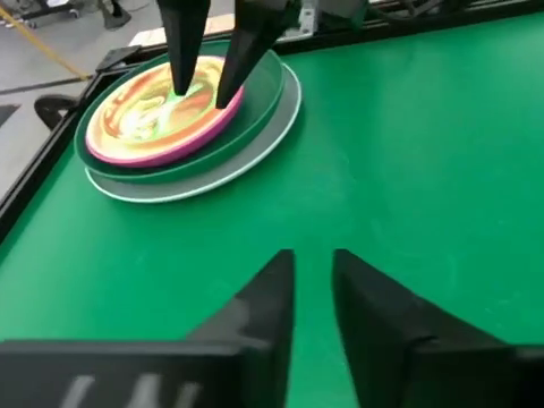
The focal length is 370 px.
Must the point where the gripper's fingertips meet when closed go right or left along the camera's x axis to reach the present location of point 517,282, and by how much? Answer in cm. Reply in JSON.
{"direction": "right", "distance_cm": 14.6}

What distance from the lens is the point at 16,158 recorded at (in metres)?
2.318

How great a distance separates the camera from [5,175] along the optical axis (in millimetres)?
2227

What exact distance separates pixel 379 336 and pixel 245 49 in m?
0.213

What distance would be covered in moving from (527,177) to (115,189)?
0.369 meters

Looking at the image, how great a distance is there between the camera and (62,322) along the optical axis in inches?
12.04

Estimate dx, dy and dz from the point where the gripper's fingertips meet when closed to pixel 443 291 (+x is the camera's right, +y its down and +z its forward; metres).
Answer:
(0.102, 0.038, 0.131)

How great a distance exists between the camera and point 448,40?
0.421 meters

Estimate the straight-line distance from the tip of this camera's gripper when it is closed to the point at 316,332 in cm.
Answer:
15.2

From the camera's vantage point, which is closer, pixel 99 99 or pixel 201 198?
pixel 201 198

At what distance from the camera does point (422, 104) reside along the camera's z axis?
1.187ft

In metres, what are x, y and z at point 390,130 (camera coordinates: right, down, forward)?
(0.114, -0.070, 0.350)

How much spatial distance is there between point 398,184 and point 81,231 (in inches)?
12.17

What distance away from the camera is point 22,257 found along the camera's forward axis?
0.371m

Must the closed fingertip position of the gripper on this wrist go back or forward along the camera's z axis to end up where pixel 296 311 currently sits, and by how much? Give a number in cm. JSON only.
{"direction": "forward", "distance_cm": 15.0}

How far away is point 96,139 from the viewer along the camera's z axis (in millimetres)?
405

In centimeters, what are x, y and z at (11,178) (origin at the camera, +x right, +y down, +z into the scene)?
(-152.9, -14.9, 217.5)

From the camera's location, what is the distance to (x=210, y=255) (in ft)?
1.021

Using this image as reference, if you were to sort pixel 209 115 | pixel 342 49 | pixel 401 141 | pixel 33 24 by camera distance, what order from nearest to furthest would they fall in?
pixel 401 141, pixel 209 115, pixel 342 49, pixel 33 24

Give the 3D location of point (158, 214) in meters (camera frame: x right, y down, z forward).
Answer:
(-0.110, 0.011, 0.359)

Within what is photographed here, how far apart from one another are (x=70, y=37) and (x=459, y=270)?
13.603ft

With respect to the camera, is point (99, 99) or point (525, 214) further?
point (99, 99)

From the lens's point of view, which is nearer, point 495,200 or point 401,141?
point 495,200

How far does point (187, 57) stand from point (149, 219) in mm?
164

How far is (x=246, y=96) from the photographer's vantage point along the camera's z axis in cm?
40.9

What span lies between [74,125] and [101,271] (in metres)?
0.268

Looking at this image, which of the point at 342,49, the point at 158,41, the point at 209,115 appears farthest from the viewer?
the point at 158,41
